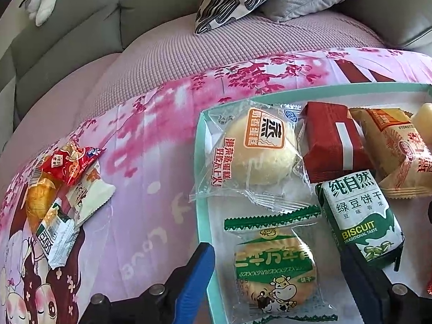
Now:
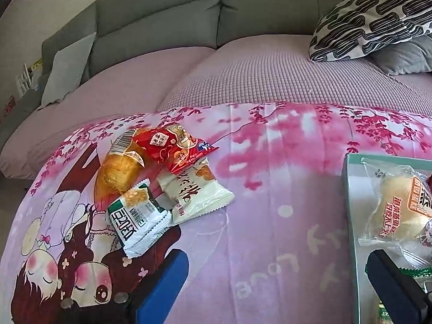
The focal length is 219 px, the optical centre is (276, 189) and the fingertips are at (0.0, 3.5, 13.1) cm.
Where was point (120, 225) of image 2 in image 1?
[44, 244]
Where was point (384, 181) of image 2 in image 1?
[228, 126]
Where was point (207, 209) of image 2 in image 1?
[95, 207]
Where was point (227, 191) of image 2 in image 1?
[109, 185]
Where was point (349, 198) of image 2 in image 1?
[195, 155]
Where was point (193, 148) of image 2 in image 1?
[83, 158]
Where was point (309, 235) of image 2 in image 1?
[173, 205]
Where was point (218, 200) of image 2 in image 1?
[101, 197]
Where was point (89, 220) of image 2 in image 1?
[32, 251]
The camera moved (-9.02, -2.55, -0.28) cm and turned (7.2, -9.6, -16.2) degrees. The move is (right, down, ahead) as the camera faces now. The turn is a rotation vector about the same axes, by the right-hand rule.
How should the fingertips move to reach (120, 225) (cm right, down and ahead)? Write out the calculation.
Same point in image 1: (44, 244)
Lens distortion: too large to triangulate
Depth by eye ≈ 16.4 cm
Right of the camera ≈ -14.4 cm
Down from the camera ≈ 3.3 cm
Offset = (right, down, depth) - fingertips = (-14.4, 3.3, 16.4) - (0.0, 3.5, 13.1) = (-14.4, -0.2, 3.3) cm
Between the fingers? no
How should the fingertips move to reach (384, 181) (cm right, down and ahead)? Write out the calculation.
Same point in image 1: (228, 126)
Lens distortion: too large to triangulate
Depth by eye ≈ 16.3 cm
Right of the camera ≈ 8.8 cm
Down from the camera ≈ -0.7 cm
Offset = (right, down, depth) - fingertips = (8.8, -0.7, 16.3) - (0.0, 3.5, 13.1) = (8.8, -4.2, 3.2) cm
Between the fingers? no
